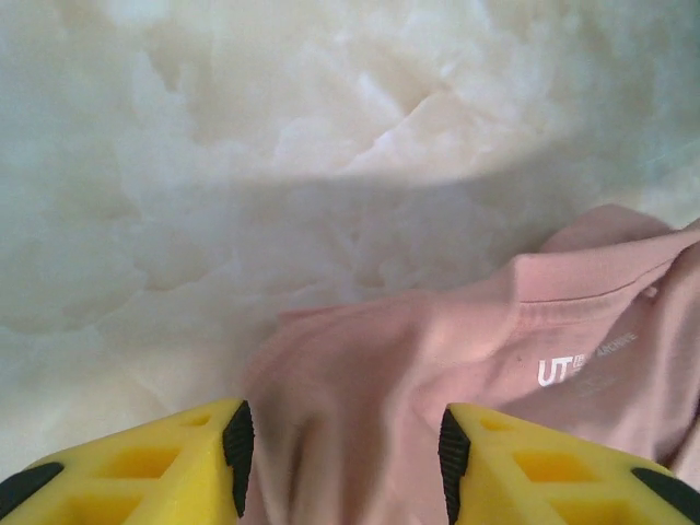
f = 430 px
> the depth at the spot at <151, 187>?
13cm
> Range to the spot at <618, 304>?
17cm
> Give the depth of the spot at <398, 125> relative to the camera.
18cm
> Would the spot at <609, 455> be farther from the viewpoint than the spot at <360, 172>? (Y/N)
N
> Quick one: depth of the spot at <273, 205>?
15cm
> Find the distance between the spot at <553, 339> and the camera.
16cm
